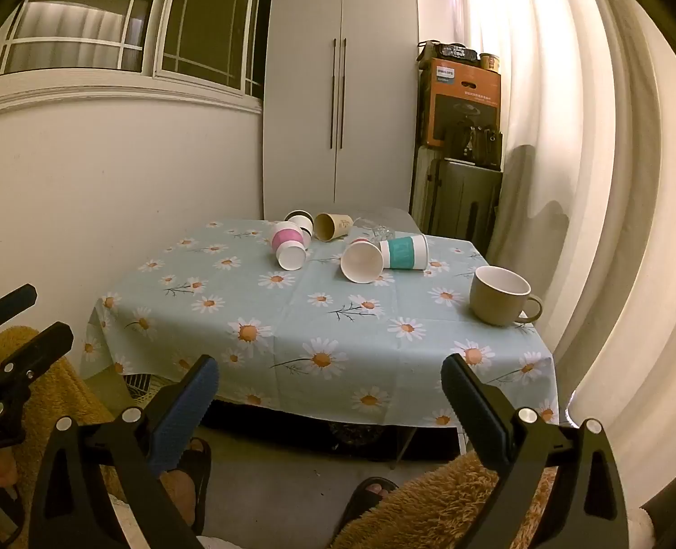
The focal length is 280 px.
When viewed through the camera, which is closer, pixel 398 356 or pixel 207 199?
pixel 398 356

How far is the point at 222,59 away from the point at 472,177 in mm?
1471

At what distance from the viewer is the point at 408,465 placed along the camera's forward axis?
1.806 ft

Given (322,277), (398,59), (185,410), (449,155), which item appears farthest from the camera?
(398,59)

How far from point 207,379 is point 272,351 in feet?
0.915

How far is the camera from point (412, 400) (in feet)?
1.179

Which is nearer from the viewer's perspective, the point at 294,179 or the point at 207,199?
the point at 207,199

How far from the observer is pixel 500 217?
1.144 meters

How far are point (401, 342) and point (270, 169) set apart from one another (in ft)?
5.735

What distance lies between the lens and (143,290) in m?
0.432

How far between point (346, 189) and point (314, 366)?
160.5 centimetres

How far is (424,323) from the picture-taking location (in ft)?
1.304

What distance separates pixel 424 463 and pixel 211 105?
1.654 meters

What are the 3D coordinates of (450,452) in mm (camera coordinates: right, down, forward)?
(286, 439, 545)

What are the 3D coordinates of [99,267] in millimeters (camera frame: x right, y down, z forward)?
(-741, -27, 626)

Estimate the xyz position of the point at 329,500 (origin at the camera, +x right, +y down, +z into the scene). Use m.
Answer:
(-0.013, 0.502, 0.465)

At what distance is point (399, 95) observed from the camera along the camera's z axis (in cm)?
148.0

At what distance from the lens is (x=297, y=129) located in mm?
1656

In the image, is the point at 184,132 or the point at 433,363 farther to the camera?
the point at 184,132

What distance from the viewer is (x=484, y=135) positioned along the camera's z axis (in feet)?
3.698

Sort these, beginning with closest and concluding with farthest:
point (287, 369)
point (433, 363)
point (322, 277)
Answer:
point (433, 363) < point (287, 369) < point (322, 277)

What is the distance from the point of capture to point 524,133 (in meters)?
0.925

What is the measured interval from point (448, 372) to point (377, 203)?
180.8cm
